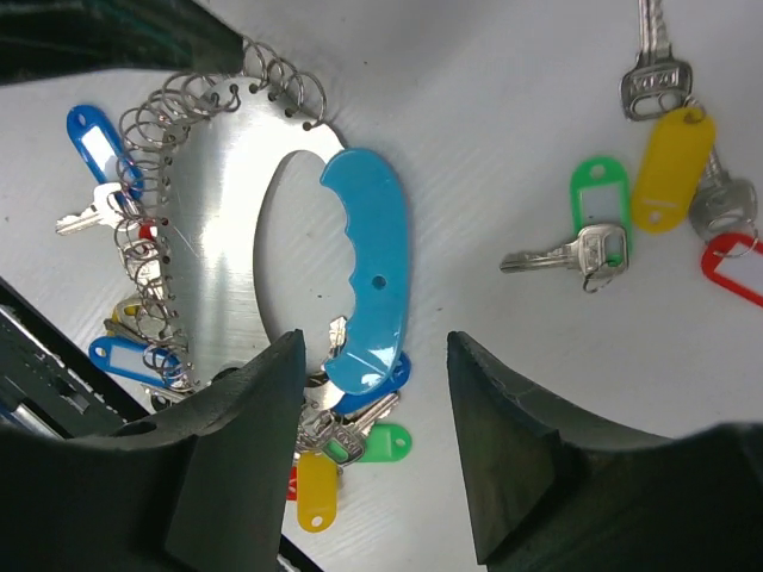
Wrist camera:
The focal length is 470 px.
On a slide of this picture viewed from its reverse side, which way from the red tag at (x=740, y=274) is the green tag at (x=600, y=193), right or left? Right
Which side of the red tag at (x=740, y=274) is the green tag at (x=600, y=193) not on, right or left? Right
Which way does the silver key at (x=656, y=88) travel if it's shoved outward, away from the photo's middle, left or right? Right
If you read the image row by row starting at the top edge, which of the red tag at (x=740, y=274) or the silver key at (x=656, y=88) comes up first? The silver key
A scan reads the image's pixels row by row starting from the top. Which does it reach first, the red tag at (x=740, y=274) or the silver key at (x=656, y=88)? The silver key
Would swinging the camera left bring the yellow-tagged key at (x=682, y=140) closer to the middle of the image? No
